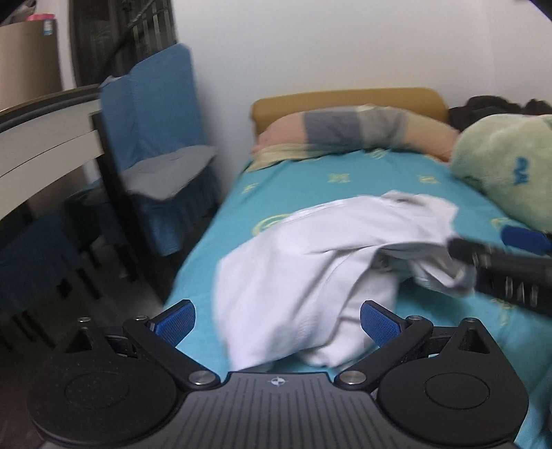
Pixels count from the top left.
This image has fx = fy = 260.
Say the depth of the white garment near 311,269.

The white garment near 311,269 has a depth from the camera of 183 millimetres.

Say the depth of the headboard near 345,98.

The headboard near 345,98 has a depth from the camera of 882 millimetres.

Say the depth of the striped pillow near 355,128.

The striped pillow near 355,128 has a depth from the camera of 646 millimetres.

Say the depth of the teal bedsheet near 331,187.

The teal bedsheet near 331,187 has a depth from the camera of 502 millimetres.

Say the depth of pixel 189,206.

Pixel 189,206 has a depth from the camera of 872 millimetres.

Say the depth of pixel 178,269.

Pixel 178,269 has a depth from the camera of 882 millimetres.

Estimate the camera's range to the blue chair near 155,114.

The depth at the blue chair near 155,114 is 921 millimetres.

